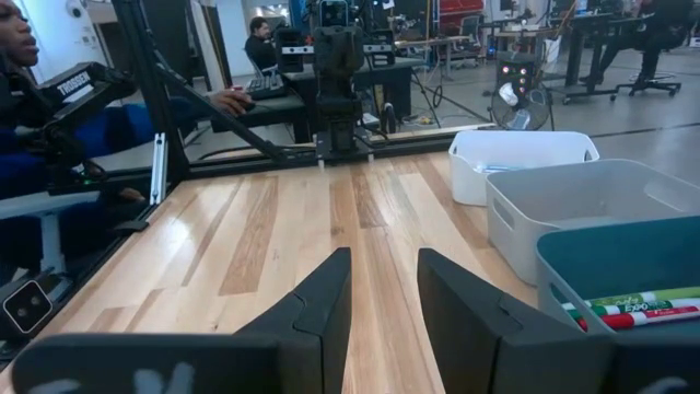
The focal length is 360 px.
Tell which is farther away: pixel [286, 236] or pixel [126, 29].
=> pixel [126, 29]
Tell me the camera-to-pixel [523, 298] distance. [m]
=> 0.36 m
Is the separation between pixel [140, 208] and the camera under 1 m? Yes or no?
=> yes
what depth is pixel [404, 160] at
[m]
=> 0.75 m
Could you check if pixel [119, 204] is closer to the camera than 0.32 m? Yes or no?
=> no
